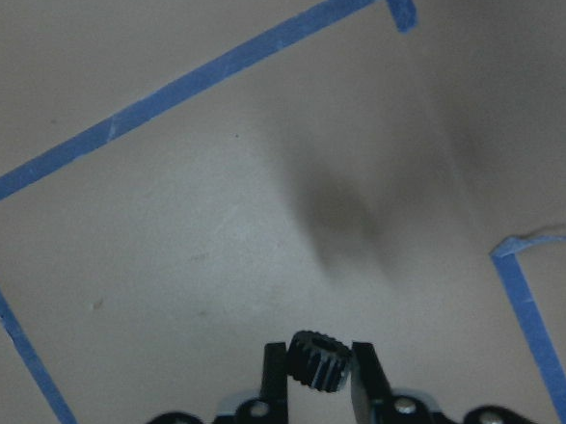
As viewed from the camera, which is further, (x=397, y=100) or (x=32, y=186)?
(x=32, y=186)

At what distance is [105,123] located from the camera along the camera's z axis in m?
0.211

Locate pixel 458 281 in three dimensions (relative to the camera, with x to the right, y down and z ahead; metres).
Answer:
(0.081, 0.032, 0.206)

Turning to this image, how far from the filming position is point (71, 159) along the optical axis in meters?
0.216

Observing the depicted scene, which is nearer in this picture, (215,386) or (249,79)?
(249,79)

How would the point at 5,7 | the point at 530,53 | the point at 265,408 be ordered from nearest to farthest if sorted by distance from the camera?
1. the point at 265,408
2. the point at 530,53
3. the point at 5,7

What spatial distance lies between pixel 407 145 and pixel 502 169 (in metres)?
0.042

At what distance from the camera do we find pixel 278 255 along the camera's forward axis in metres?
0.213

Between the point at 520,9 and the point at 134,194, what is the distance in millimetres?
187

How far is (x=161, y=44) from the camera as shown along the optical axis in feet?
0.659

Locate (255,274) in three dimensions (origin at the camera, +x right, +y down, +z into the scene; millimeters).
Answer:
(-13, 30, 216)

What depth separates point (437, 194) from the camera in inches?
7.85

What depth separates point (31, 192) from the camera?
0.222m

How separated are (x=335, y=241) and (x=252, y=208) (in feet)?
0.137

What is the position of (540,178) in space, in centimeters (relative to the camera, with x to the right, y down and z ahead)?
(11.1, -1.4, 19.3)

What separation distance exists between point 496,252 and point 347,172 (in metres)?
0.076

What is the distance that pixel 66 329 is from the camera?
0.769ft

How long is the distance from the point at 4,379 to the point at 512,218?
0.896ft

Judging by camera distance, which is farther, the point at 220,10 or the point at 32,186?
the point at 32,186

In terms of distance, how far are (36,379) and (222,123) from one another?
0.172 meters

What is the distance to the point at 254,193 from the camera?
0.209m

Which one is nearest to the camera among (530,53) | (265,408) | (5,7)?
(265,408)

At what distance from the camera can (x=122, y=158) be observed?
21.3 centimetres
